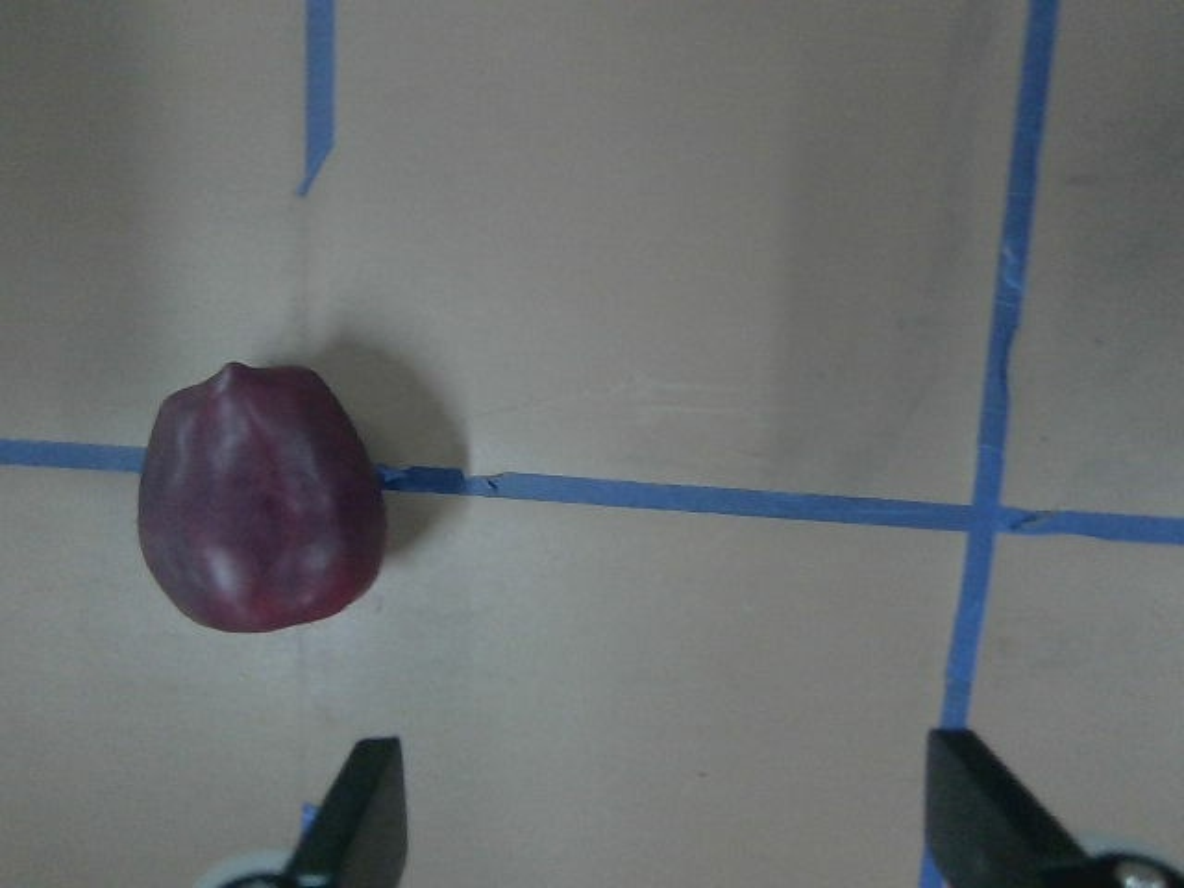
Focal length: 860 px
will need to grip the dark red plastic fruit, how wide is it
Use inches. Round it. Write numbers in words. Three inches.
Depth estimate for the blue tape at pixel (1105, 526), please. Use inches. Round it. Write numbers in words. Twelve inches.
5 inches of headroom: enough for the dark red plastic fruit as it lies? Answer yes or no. Yes.
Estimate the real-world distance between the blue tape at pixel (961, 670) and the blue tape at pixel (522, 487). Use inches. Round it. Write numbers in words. Seven inches.
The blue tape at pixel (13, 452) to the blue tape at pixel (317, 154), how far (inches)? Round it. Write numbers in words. Six inches.
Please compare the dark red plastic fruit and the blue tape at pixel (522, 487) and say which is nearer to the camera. The dark red plastic fruit.
